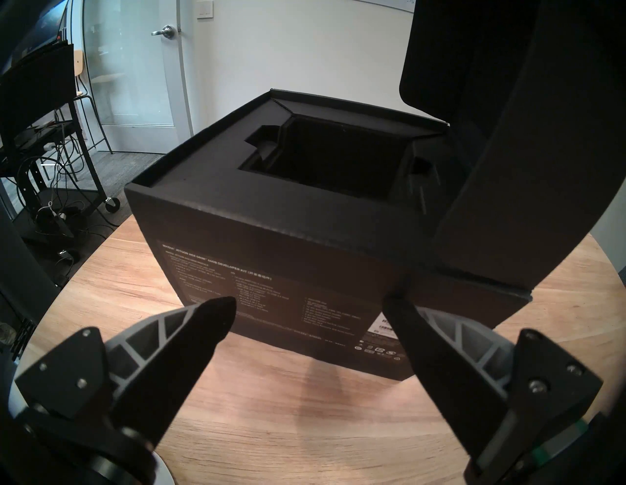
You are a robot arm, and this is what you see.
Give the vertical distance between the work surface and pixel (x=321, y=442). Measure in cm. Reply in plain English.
Its height is 0.0 cm.
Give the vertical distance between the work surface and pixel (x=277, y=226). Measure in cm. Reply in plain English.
Its height is 15.8 cm.
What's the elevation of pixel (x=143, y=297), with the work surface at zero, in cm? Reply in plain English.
It's 0.0 cm up.
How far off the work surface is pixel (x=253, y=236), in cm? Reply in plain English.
It's 15.0 cm up.
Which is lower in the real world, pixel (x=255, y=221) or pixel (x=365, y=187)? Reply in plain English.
It's pixel (x=365, y=187).
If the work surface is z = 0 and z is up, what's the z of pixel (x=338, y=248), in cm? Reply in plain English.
Its height is 15.6 cm.
